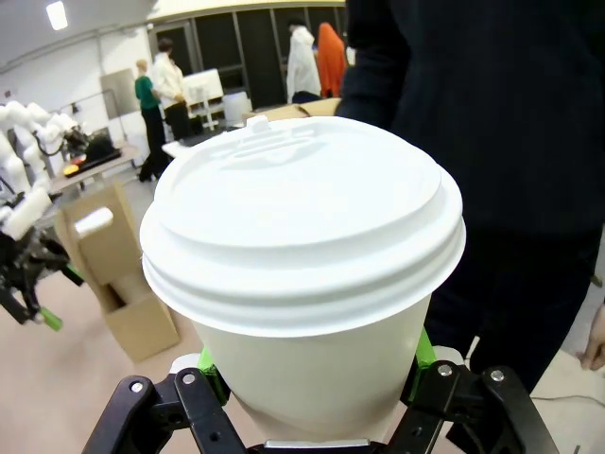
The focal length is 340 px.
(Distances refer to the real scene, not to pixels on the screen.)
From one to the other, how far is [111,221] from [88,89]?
601.0 centimetres

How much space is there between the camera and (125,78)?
5063mm

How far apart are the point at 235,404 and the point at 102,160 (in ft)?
6.181

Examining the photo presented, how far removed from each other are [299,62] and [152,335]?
338.5 cm

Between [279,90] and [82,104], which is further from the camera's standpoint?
[279,90]

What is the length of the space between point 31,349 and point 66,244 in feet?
0.936

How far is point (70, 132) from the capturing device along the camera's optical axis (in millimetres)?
1714

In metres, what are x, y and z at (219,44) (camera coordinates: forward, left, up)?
(5.665, 1.550, 3.549)

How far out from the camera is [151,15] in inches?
187.07

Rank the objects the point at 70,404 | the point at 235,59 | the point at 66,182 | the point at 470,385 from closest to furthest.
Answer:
1. the point at 470,385
2. the point at 70,404
3. the point at 66,182
4. the point at 235,59

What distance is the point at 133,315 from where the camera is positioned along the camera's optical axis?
410 mm

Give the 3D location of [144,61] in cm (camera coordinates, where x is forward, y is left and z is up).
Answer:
(402.1, 219.8, 239.5)

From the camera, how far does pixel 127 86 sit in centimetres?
513.9

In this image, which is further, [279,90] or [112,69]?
[279,90]

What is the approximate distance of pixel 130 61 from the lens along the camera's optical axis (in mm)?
5013

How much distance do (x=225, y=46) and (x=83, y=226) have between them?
6479mm

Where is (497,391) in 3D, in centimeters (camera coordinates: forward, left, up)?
(8.0, -5.5, -4.4)

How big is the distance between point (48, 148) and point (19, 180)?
0.305 meters

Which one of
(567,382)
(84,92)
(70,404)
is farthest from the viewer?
(84,92)

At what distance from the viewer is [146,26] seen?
4.917 metres

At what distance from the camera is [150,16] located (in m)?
4.771

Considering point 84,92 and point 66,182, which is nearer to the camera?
point 66,182

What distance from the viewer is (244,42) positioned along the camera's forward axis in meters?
5.862
